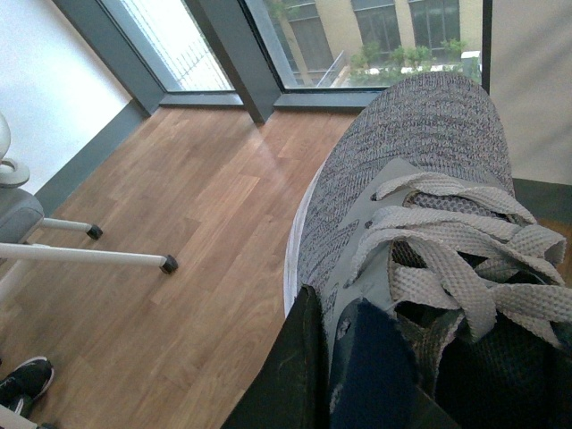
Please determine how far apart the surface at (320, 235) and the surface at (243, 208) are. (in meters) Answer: 0.986 meters
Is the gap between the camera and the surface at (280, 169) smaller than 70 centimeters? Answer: no
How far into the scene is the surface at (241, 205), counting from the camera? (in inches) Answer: 43.7 inches
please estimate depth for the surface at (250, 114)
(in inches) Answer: 55.5 inches
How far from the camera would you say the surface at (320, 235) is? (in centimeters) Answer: 11.8 centimeters
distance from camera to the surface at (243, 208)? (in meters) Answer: 1.093 meters
